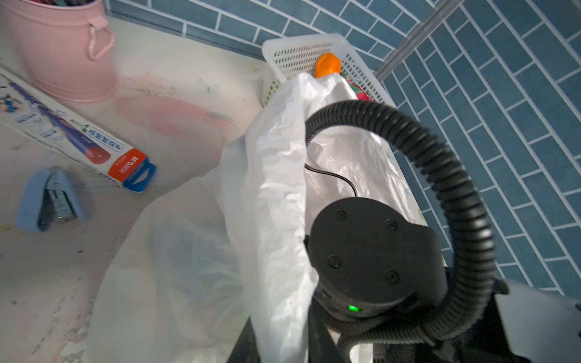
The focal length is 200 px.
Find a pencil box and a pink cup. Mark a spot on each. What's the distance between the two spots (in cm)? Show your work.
Pencil box: pixel (87, 146), depth ≈ 24.9 cm
Pink cup: pixel (63, 38), depth ≈ 21.2 cm
Offset in the image plane ≈ 9.8 cm
Depth offset = 24.9 − 21.2 = 3.7 cm
Distance = √(offset in the image plane² + depth offset²) = √(9.8² + 3.7²) = 10.5 cm
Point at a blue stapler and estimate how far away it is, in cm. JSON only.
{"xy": [49, 198], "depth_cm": 22.0}
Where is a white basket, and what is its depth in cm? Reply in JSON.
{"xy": [291, 54], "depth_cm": 42.7}
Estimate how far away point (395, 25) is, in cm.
59.0
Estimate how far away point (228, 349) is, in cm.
15.3
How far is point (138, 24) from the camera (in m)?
0.379
